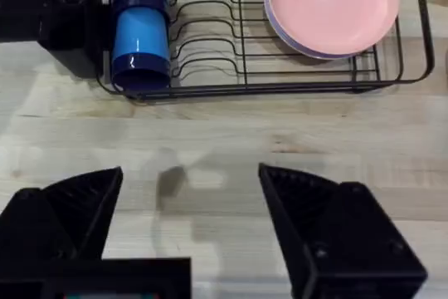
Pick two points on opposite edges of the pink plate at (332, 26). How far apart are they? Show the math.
Actual size ≈ 14.3 cm
Edge pixels: (275, 29), (389, 29)
Size in pixels = 389 − 275 = 114 px
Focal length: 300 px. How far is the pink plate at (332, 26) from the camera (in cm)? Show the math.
Depth = focal length × actual size ÷ size in pixels = 300 × 14.3 ÷ 114 = 37.6 cm
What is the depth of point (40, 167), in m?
0.432
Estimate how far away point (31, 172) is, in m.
0.431
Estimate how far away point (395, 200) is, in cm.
41.7
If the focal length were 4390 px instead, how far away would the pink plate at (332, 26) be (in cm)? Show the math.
Depth = focal length × actual size ÷ size in pixels = 4390 × 14.3 ÷ 114 = 550.7 cm
